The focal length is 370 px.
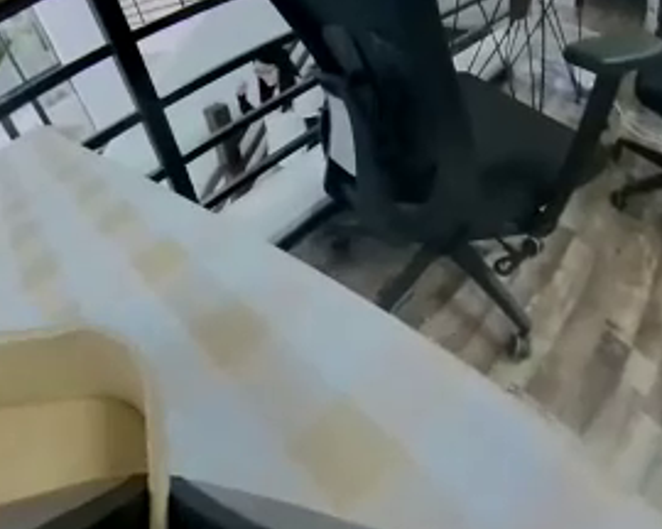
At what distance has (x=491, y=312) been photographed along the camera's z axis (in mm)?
1142

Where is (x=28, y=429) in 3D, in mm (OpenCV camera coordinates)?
(-113, 67, 102)

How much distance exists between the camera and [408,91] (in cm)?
59.0

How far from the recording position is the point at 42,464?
0.325ft

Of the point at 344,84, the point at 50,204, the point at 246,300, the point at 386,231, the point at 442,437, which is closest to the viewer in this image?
the point at 442,437

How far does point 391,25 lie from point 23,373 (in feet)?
1.849

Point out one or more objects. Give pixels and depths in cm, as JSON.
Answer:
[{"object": "black office chair", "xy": [400, 45], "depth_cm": 50.6}]

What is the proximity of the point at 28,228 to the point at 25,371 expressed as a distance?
0.710 ft

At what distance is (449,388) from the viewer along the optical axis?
0.489 feet

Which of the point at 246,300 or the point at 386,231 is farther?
the point at 386,231

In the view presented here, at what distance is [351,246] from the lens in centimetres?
133.2

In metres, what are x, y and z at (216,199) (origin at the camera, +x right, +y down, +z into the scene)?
(-0.348, -0.213, 1.148)

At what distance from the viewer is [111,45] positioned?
0.681 m

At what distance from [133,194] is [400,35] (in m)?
0.415

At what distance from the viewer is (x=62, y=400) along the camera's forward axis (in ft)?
0.367

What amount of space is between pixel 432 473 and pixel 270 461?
0.185 ft

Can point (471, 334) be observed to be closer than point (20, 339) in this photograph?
No

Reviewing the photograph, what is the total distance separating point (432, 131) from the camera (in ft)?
2.054
